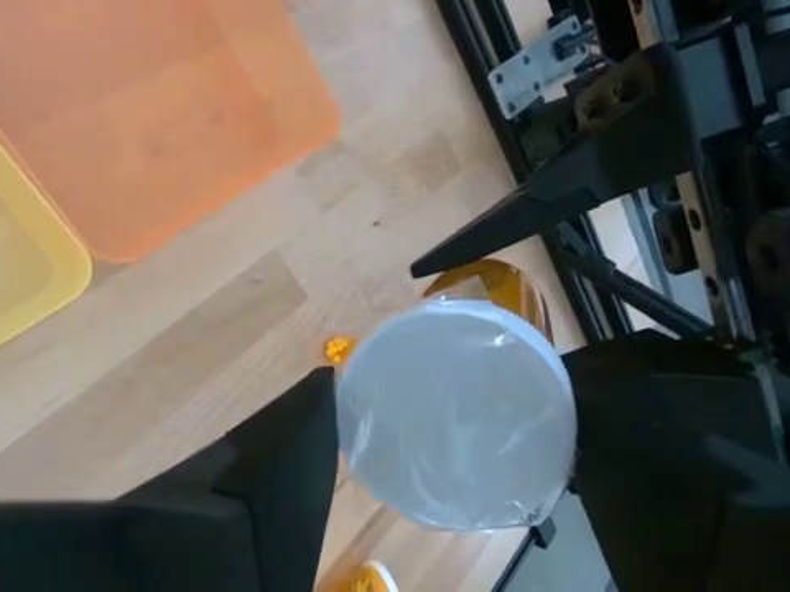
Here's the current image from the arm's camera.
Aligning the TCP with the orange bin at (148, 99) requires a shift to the left.
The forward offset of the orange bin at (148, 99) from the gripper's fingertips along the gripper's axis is 275 mm.
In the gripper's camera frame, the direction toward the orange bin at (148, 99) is up.
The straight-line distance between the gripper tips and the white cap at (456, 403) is 16 mm.
